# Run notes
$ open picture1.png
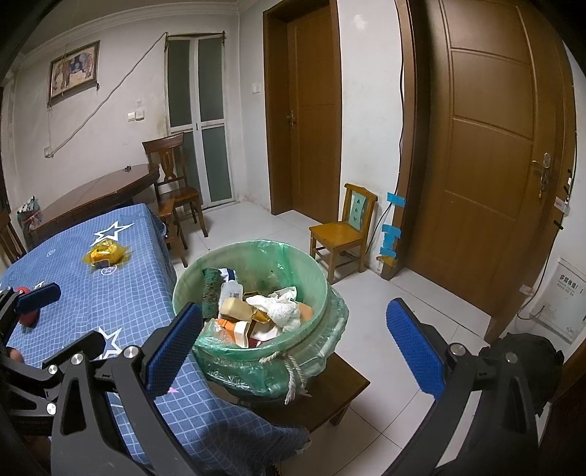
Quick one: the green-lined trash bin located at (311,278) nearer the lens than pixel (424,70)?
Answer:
yes
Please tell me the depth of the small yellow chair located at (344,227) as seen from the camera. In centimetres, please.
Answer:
about 138.0 centimeters
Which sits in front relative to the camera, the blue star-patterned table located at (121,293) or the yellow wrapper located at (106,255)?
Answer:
the blue star-patterned table
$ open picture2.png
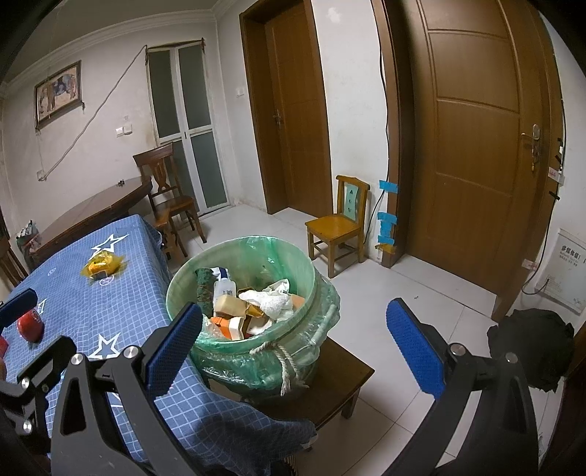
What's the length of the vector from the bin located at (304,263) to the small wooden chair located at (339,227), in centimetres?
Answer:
about 99.2 centimeters
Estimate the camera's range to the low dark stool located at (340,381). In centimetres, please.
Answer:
about 38.0 centimeters
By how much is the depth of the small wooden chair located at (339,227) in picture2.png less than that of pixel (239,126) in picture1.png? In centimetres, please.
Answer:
91.2 centimeters
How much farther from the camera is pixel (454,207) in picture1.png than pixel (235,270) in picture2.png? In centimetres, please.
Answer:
58.0 centimeters
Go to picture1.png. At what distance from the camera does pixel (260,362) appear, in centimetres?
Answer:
about 21.4 centimeters
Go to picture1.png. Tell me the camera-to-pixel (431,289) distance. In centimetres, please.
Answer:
about 120.3 centimeters
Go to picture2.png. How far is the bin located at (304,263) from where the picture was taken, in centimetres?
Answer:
about 34.6 centimeters
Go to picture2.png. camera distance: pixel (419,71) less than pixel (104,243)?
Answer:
no
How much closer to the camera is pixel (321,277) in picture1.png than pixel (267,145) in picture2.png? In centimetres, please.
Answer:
161.8 centimeters
